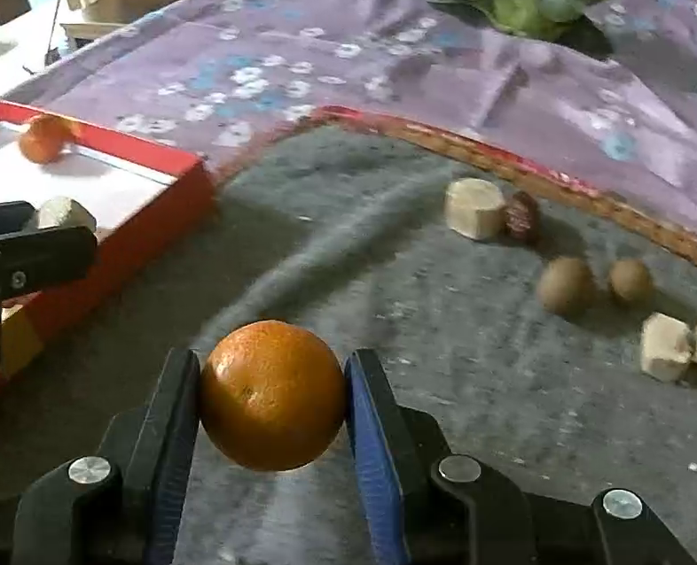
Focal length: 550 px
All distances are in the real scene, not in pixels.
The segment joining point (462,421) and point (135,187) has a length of 0.229 meters.
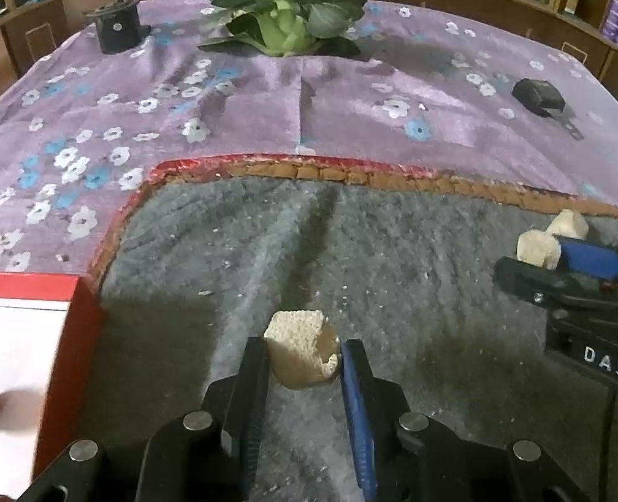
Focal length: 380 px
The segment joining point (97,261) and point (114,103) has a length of 0.199 meters.
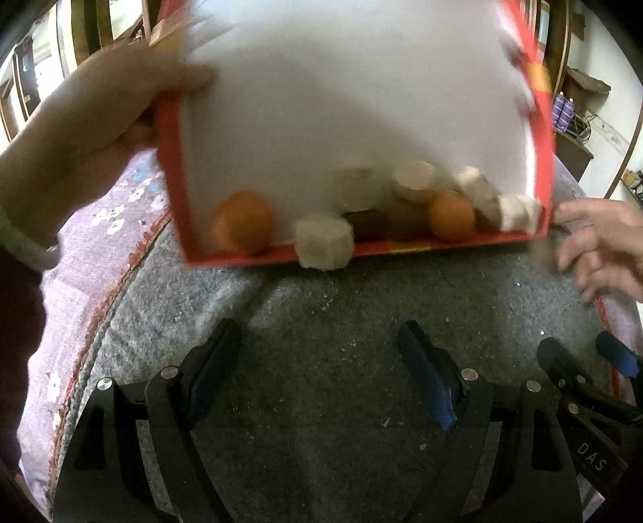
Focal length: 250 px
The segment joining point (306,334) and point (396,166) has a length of 0.100 meters.
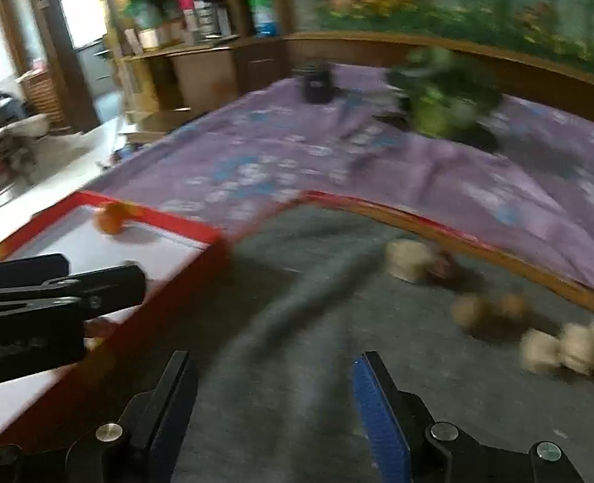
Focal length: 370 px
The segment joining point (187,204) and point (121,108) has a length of 2.225 meters.
